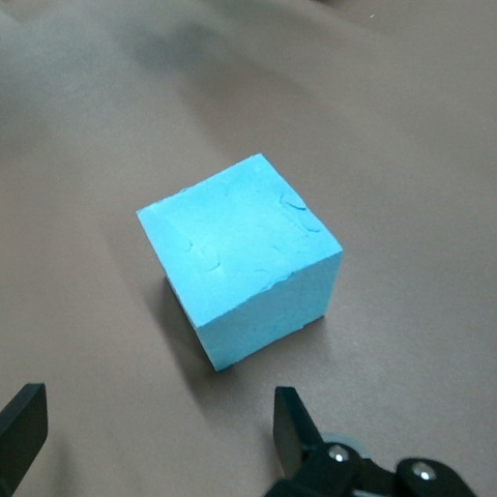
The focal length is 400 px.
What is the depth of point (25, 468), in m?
0.13
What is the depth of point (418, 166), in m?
0.23
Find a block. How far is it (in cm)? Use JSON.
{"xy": [251, 261], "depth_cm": 14.9}
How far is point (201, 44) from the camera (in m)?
0.33
